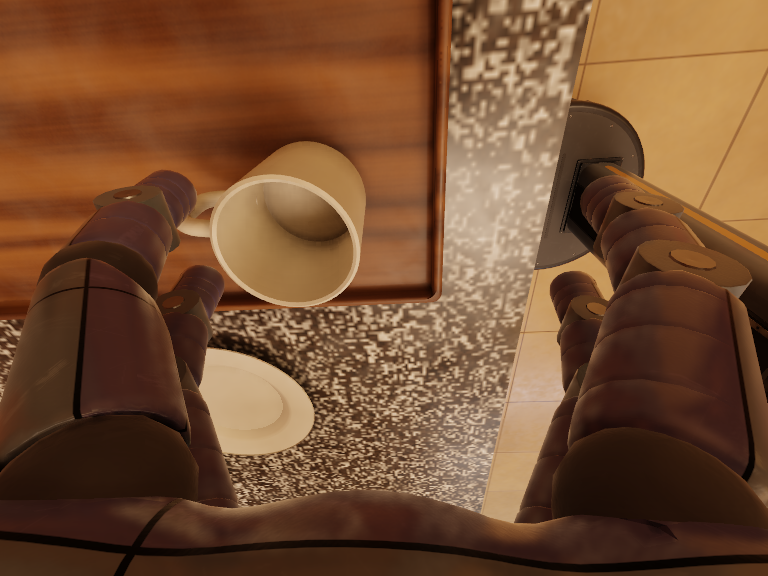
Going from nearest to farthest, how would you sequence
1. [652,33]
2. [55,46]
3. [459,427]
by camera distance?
[55,46], [459,427], [652,33]

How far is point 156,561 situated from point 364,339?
0.357 meters

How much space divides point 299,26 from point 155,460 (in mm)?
257

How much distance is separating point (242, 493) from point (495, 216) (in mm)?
636

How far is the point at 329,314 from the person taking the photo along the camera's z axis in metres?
0.365

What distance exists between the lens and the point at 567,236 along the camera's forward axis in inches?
49.55

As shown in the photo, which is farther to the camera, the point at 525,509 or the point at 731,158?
the point at 731,158

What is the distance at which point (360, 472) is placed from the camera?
1.833ft

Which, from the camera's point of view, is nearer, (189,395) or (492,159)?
(189,395)

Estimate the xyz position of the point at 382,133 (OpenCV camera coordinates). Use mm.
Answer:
(-1, -114, 252)

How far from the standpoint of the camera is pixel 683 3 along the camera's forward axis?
42.21 inches

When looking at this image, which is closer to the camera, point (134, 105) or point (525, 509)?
point (525, 509)

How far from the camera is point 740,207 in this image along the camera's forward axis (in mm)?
1450

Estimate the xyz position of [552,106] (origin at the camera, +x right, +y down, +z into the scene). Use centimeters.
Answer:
(12.2, -13.1, 24.7)

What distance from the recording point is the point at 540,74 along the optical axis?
0.236 meters

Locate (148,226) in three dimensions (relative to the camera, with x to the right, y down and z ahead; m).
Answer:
(-0.069, -0.018, 0.101)

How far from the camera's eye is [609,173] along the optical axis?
100.8cm

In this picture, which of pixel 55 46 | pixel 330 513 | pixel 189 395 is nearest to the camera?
pixel 330 513

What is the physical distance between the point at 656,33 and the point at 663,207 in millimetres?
1523

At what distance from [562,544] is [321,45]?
269 millimetres

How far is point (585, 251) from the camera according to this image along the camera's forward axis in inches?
50.95

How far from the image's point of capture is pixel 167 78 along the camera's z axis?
0.770 feet

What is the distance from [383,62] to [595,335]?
0.692ft
